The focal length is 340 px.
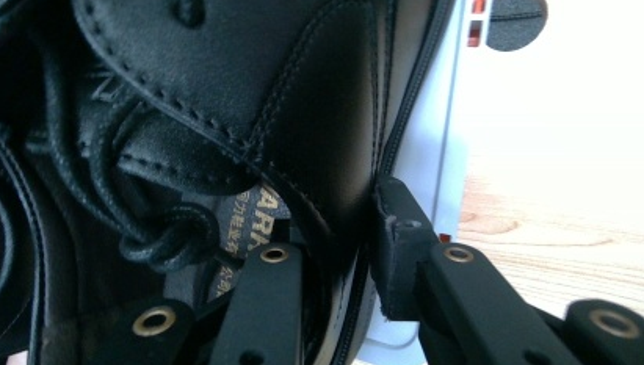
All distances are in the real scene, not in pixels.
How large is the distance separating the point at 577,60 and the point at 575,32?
2.1 cm

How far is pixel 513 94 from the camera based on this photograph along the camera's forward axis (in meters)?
0.28

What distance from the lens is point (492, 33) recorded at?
0.895 feet

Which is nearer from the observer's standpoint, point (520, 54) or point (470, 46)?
point (470, 46)

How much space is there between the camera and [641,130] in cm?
24.8

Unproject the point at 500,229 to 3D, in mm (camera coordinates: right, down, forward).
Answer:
(153, 40, 292)

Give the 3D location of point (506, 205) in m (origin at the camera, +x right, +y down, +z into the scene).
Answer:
(0.156, 0.020, 0.288)

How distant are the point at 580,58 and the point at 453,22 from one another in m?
0.18

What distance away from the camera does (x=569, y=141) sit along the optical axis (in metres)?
0.27

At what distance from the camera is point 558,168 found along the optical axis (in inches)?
10.65

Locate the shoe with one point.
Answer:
(224, 90)

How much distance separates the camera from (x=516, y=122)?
0.908 ft

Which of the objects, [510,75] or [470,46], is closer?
[470,46]

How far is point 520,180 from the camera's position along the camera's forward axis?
0.28 m

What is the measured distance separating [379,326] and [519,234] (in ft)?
0.64

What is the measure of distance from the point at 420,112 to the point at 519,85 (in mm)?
174

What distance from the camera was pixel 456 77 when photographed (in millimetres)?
142

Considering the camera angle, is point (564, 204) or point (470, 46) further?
point (564, 204)
